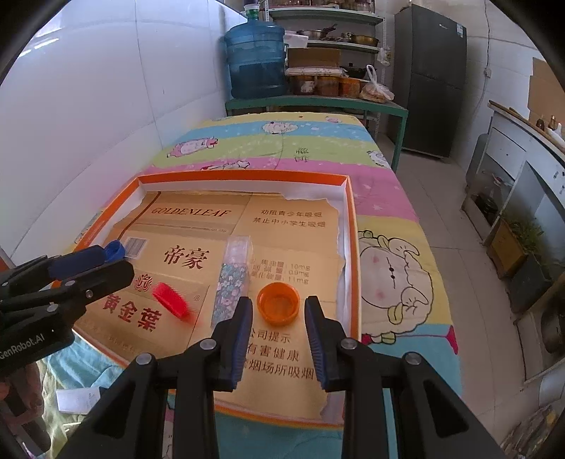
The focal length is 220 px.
the spot at pixel (271, 260) observed depth = 187 mm
the spot at pixel (363, 133) observed depth = 430 mm
the spot at pixel (464, 284) observed depth = 701 mm
the spot at pixel (232, 306) observed depth = 138 mm
the spot at pixel (103, 285) observed depth = 97 mm
the spot at pixel (281, 165) observed depth = 314 mm
line length the spot at pixel (422, 95) to the spot at pixel (103, 285) = 2121 mm
